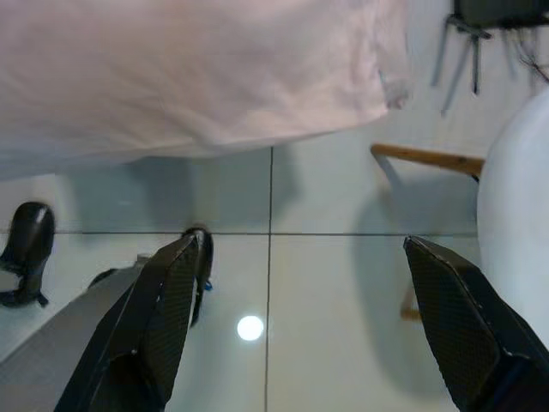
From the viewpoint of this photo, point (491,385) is 6.9 cm away.
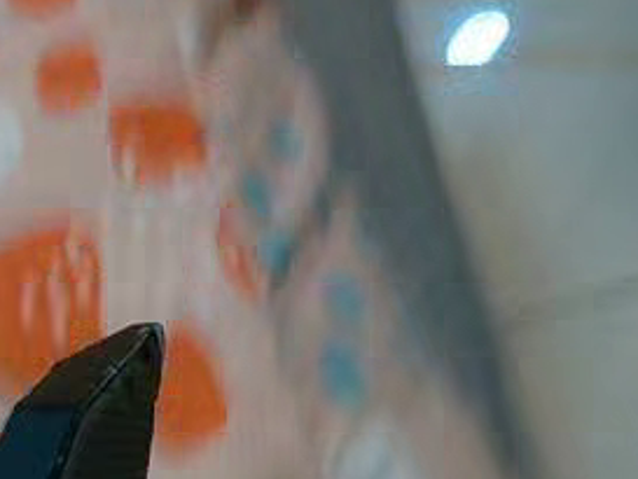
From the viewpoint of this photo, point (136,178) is 23.6 cm away.
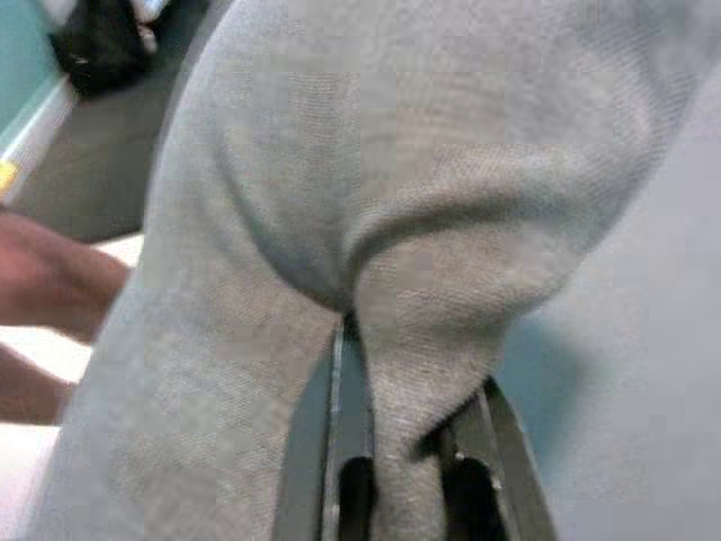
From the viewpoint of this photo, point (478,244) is 7.2 cm away.
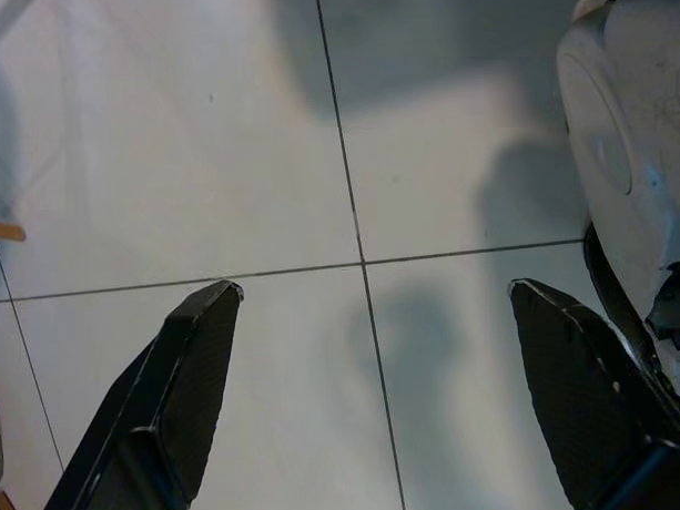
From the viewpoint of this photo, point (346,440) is 54.1 cm away.
